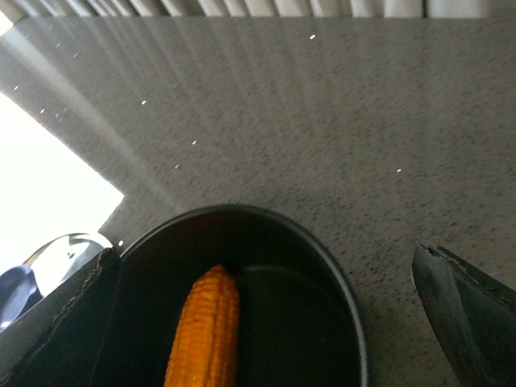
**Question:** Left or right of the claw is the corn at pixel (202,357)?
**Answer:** left

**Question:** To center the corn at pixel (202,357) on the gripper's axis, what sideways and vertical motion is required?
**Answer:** 24 millimeters left, then 159 millimeters down

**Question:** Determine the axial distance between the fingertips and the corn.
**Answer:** 72 millimeters

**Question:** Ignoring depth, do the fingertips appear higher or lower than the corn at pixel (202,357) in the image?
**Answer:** higher

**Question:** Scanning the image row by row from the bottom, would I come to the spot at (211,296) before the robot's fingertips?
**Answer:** yes

